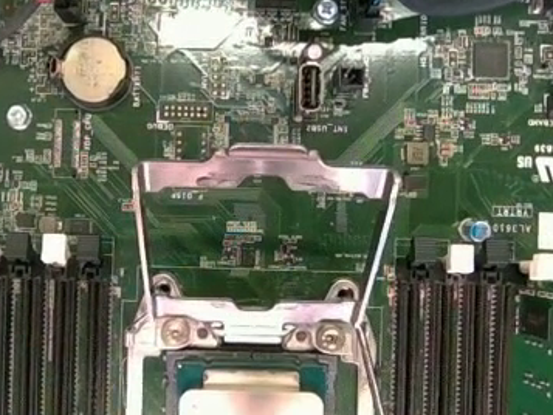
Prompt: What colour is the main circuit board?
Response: Green

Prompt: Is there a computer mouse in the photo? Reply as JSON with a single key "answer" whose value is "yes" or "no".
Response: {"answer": "no"}

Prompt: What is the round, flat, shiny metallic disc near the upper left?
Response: It is a coin cell battery.

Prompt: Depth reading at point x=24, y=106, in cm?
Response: About 18.5 cm.

